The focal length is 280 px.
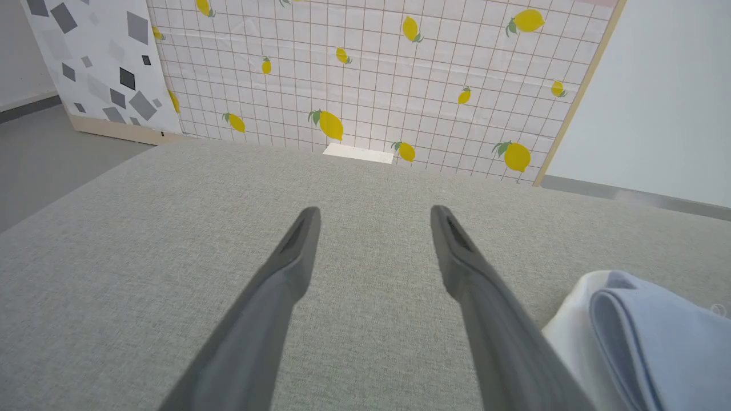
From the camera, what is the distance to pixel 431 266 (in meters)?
0.236

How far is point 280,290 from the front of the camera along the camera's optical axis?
75 mm

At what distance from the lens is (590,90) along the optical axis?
2.883 ft

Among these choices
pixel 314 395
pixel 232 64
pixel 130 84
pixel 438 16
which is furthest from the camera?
pixel 130 84

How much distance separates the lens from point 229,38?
812 mm

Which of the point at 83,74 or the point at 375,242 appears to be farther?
the point at 83,74

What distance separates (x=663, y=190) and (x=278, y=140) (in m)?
1.455

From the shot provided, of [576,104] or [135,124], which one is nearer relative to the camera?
[576,104]

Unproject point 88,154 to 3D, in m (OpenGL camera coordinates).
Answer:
(-1.054, 0.154, -1.019)

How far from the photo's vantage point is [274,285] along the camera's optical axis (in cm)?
7.5

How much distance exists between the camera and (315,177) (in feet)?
1.142

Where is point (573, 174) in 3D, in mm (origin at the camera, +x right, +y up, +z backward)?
(799, 78, -1044)

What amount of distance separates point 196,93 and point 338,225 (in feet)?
3.082

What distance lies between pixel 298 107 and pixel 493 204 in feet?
2.420

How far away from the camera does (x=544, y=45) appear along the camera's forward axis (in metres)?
0.688

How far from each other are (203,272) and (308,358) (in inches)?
4.31

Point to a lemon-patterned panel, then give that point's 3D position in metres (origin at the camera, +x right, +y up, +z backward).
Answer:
(370,73), at (0.019, 0.351, -0.800)

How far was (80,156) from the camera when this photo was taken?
3.307 feet
